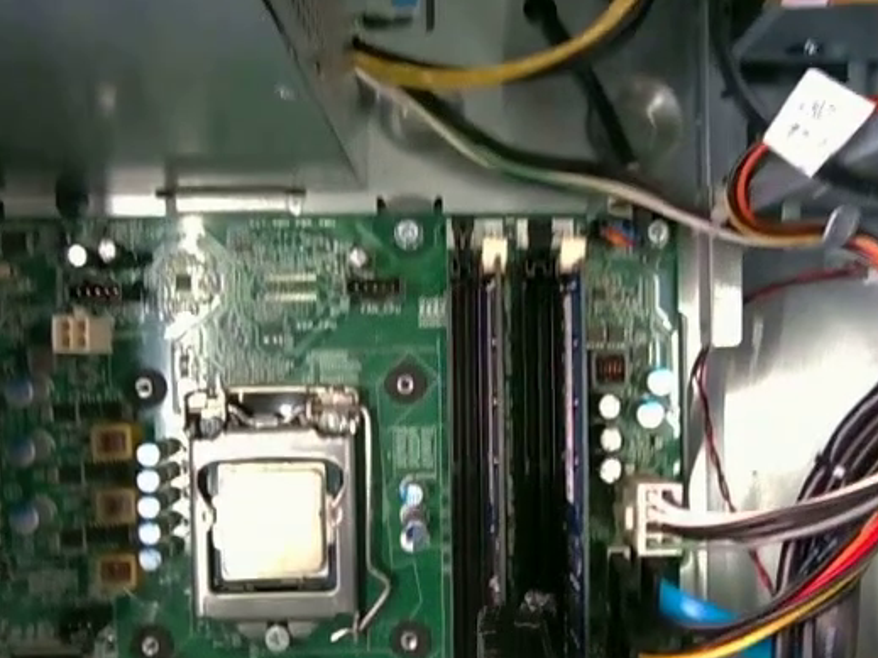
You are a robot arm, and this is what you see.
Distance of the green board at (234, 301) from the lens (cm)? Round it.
Maybe 19 cm.
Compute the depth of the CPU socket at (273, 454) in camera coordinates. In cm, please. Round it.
It's roughly 19 cm from the lens.
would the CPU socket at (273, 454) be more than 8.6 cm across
No
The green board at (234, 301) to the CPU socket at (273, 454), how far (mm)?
About 45 mm apart.
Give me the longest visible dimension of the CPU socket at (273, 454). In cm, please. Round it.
Roughly 7 cm.
